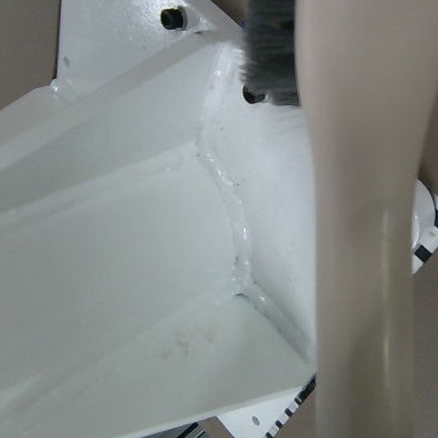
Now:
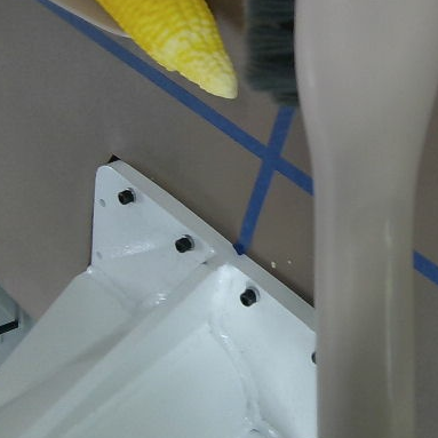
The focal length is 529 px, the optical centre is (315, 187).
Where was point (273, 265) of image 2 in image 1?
hidden
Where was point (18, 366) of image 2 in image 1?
out of view
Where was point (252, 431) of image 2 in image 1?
[238, 296]
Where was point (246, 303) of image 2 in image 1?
[251, 100]
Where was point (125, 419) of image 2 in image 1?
[63, 232]
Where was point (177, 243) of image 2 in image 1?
[164, 14]
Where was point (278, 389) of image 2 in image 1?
[280, 237]
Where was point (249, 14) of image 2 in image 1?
moved
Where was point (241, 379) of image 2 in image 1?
[232, 223]
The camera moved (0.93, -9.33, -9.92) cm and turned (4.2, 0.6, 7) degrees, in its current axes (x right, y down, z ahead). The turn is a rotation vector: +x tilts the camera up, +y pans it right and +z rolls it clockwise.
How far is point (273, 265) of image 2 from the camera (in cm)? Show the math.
Same point in image 1: hidden, so can't triangulate
Depth ≈ 34.4 cm
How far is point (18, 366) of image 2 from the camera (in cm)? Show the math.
Same point in image 1: out of view, so can't triangulate
Depth ≈ 37.9 cm
